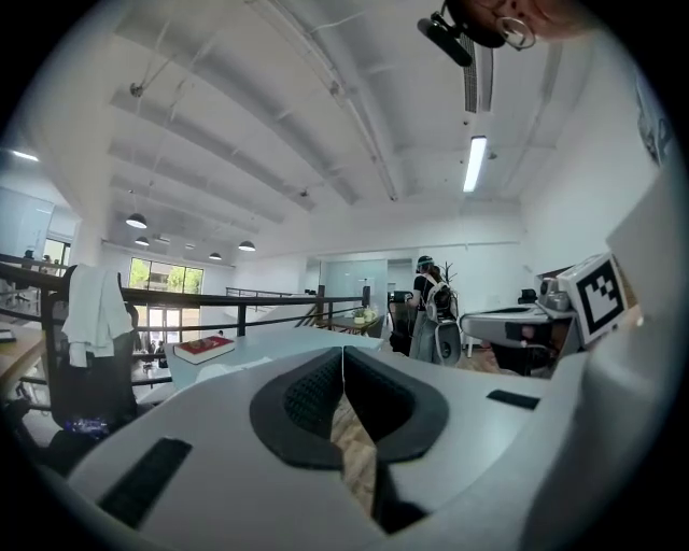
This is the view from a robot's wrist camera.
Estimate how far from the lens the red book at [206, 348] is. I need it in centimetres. 59.1 cm
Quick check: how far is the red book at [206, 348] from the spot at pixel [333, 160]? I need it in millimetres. 3618 mm
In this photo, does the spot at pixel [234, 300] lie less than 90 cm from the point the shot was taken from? no
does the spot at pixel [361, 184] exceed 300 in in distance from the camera no
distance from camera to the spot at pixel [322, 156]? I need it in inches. 113.9 in
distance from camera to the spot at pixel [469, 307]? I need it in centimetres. 295.4 cm
